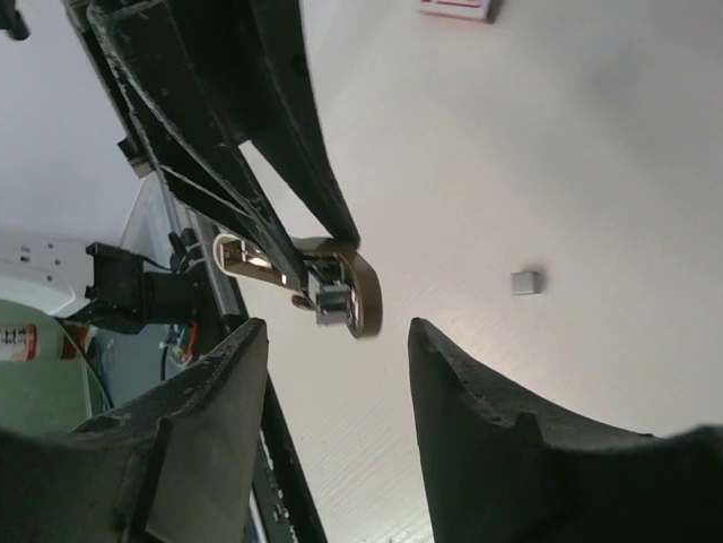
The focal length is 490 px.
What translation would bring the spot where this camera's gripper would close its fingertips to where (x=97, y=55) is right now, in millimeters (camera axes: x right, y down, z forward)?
(-83, -91, 13)

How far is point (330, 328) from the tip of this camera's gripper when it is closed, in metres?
0.262

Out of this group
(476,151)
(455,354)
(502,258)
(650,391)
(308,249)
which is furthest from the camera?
(476,151)

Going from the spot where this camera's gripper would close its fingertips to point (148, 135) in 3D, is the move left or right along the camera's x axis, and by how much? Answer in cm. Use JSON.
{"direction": "left", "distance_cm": 7.5}

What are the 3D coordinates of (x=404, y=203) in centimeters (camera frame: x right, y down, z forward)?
(3.2, -5.0, 35.8)

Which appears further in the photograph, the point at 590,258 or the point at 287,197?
the point at 287,197

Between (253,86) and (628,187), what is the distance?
7.36 inches

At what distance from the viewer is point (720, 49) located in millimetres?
223

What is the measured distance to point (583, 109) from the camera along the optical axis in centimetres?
26.7

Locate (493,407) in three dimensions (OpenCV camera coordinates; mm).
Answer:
(22, 23, 81)

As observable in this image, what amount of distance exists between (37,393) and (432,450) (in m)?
1.520

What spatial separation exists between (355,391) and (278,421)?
114 millimetres

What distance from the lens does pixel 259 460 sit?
18.44 inches

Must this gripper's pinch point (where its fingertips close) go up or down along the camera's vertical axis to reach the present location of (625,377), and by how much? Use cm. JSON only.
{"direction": "down", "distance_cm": 3.4}

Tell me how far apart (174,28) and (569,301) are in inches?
8.81

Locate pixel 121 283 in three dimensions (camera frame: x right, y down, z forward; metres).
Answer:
(-0.255, 0.013, 0.506)

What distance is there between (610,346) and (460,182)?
136 millimetres

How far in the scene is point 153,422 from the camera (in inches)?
2.84

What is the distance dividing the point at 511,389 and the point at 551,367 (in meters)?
0.191

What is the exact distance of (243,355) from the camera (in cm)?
10.9

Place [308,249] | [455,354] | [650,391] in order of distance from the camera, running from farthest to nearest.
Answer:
1. [650,391]
2. [308,249]
3. [455,354]

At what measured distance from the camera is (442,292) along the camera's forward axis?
32.6 cm

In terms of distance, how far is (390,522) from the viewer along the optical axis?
341mm

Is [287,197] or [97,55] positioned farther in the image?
[287,197]

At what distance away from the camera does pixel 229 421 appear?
0.310 feet

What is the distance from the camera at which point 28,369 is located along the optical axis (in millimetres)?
1210

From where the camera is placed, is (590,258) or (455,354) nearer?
(455,354)
